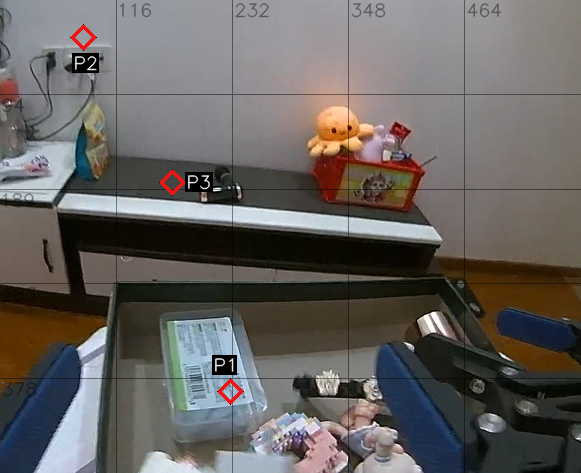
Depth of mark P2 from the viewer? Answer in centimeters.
94.1 centimeters
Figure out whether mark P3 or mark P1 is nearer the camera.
Mark P1
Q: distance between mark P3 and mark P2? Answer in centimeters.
57.2 centimeters
